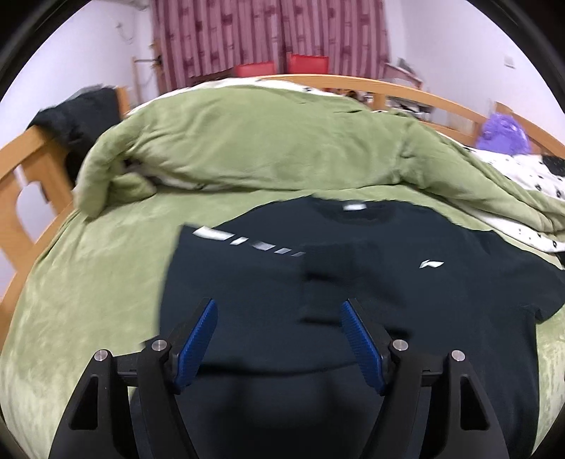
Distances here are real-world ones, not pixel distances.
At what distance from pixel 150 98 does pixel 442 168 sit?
8.633 ft

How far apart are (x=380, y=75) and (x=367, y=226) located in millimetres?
2247

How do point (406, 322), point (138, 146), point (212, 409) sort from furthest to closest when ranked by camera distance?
point (138, 146)
point (406, 322)
point (212, 409)

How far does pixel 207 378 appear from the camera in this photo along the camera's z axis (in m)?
0.188

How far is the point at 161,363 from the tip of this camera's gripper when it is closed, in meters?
0.080

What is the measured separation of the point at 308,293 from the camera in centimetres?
25.8

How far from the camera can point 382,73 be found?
150.4 cm

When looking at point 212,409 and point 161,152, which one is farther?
point 161,152

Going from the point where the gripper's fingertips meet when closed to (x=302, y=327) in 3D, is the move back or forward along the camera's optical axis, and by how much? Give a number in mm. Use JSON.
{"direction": "forward", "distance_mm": 101}

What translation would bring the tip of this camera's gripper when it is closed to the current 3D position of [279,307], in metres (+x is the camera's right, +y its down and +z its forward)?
(0.001, 0.038, 0.121)

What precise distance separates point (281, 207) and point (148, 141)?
1.181 feet

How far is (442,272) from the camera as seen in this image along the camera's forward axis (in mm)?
270

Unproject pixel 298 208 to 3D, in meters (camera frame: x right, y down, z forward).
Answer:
(0.035, -0.066, 0.387)

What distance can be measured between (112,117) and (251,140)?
0.603 m

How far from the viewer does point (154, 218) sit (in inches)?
17.01

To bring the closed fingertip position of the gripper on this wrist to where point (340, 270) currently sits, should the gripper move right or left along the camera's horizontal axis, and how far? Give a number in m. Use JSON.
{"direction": "right", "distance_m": 0.071}

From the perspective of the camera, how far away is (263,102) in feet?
1.586

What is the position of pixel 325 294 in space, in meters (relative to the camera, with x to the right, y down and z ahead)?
(0.054, 0.057, 0.250)

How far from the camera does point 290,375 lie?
0.634 ft

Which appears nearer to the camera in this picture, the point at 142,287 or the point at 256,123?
the point at 142,287

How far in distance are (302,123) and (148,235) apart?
44.3cm

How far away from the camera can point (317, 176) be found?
46.0 centimetres

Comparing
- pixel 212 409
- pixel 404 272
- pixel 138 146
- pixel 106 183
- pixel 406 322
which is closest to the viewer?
pixel 212 409

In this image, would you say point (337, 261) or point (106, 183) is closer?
point (337, 261)

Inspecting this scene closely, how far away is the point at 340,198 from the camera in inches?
16.70

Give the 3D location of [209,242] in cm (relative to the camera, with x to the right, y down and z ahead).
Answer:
(-10.2, -0.4, 31.0)

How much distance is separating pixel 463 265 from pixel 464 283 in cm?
4.1
